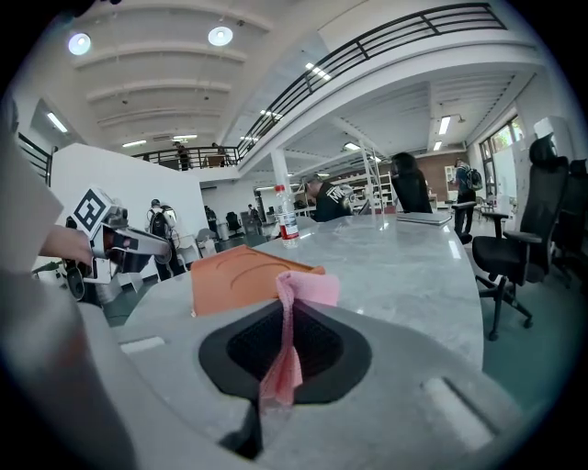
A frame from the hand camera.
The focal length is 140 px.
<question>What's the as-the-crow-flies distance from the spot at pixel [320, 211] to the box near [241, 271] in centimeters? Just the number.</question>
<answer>111</answer>
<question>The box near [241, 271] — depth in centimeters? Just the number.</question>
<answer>21</answer>
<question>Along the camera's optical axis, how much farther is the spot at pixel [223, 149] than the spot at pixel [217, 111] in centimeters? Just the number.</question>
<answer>105</answer>
